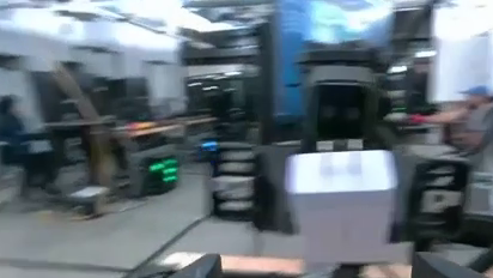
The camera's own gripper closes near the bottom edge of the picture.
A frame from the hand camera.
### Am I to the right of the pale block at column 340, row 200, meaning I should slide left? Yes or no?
No.

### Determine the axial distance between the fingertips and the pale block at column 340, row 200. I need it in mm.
Approx. 68mm.

